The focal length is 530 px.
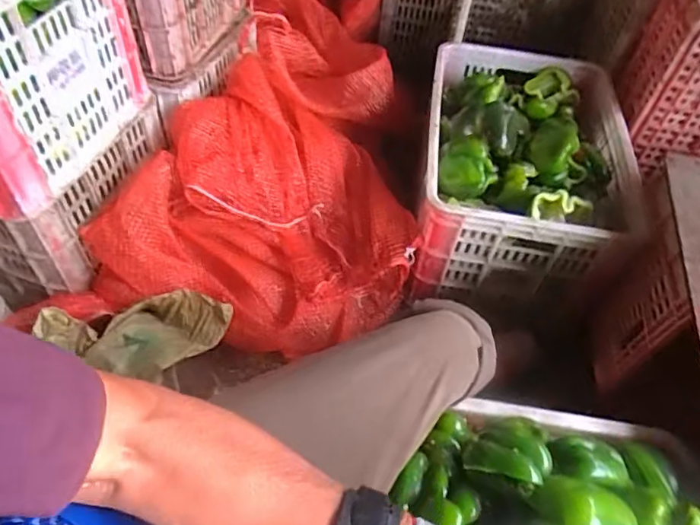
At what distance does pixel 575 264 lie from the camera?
0.879 meters

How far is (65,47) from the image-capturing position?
2.438ft

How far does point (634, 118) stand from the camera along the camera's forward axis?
0.990 meters

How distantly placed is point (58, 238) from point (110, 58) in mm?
304

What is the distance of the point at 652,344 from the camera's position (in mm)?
752

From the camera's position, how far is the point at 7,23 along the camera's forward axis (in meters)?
0.639

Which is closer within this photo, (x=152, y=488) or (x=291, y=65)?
(x=152, y=488)

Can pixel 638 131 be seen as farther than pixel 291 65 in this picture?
No

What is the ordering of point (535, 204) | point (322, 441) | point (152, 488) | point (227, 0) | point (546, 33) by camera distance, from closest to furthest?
1. point (152, 488)
2. point (322, 441)
3. point (535, 204)
4. point (227, 0)
5. point (546, 33)

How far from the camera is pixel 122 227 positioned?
0.847m

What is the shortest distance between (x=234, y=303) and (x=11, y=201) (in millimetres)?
361

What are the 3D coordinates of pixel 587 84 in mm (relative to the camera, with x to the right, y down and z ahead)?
(493, -371, 1095)

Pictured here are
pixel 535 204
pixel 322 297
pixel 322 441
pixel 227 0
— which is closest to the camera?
pixel 322 441

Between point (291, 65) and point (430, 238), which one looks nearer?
point (430, 238)

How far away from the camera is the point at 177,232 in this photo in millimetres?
950

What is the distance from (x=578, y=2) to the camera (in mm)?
1324

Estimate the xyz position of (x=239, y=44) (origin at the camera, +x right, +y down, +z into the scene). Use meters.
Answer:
(-0.249, -0.490, 1.184)

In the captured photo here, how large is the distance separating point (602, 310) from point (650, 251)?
0.503 feet

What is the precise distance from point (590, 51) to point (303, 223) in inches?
39.16

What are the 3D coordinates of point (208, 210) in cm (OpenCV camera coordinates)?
(-25.9, -9.5, 95.9)

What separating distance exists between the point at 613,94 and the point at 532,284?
0.470 metres

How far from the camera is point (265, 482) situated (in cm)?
31.3

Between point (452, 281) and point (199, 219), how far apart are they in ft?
1.589
